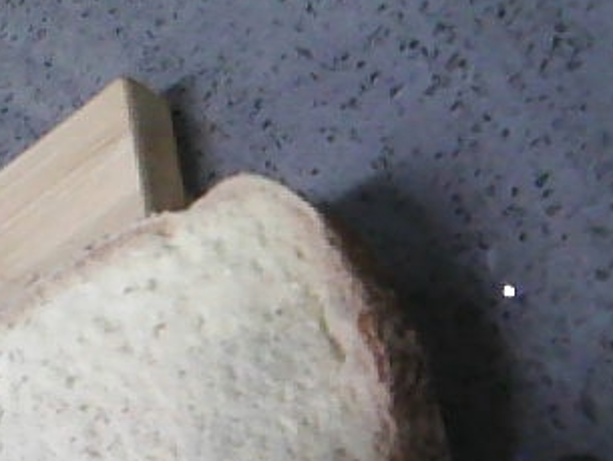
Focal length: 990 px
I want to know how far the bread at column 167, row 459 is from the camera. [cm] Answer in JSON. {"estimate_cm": 17.2}
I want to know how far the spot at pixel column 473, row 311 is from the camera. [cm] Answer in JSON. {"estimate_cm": 18.6}
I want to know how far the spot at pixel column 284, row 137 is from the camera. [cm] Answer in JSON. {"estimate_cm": 23.4}
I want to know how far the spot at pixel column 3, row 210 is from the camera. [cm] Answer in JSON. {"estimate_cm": 26.3}
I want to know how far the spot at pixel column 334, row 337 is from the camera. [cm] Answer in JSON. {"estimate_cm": 16.4}
